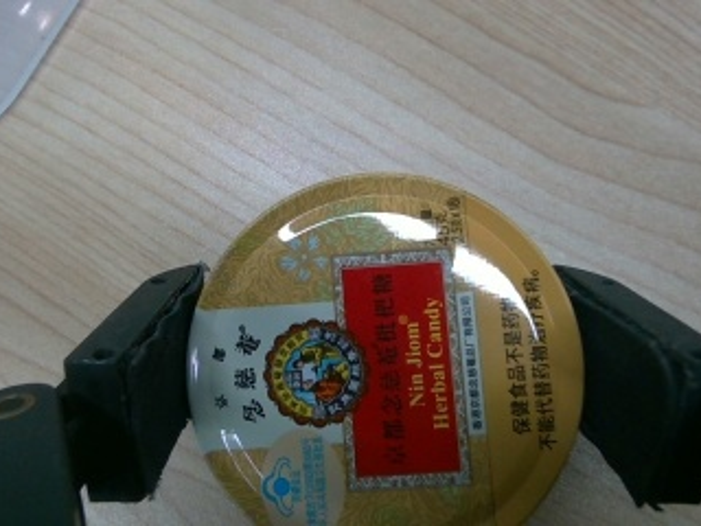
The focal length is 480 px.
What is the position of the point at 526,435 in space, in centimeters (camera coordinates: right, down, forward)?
(2.6, 2.6, 7.1)

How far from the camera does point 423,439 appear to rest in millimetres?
71

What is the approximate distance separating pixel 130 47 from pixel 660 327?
0.410 ft

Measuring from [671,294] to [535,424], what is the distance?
0.058m

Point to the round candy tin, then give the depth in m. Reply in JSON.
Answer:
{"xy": [386, 362], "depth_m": 0.073}

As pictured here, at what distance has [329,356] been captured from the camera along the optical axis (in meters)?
0.073

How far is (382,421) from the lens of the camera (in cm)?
7.2

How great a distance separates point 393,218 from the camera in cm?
7.6

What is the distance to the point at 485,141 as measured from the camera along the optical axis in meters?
0.111

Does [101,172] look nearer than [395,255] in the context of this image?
No

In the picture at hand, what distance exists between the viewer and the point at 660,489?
0.066 metres

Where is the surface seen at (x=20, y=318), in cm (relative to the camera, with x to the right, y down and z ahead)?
(-7.7, 1.3, 10.7)

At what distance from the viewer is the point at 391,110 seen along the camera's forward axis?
11.2cm

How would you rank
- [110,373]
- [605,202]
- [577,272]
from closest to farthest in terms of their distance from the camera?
[110,373], [577,272], [605,202]

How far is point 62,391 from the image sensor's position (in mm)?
64

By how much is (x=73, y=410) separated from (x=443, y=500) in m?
0.054

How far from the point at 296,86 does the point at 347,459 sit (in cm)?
8.4

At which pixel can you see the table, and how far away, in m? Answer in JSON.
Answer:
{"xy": [581, 108], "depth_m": 0.112}
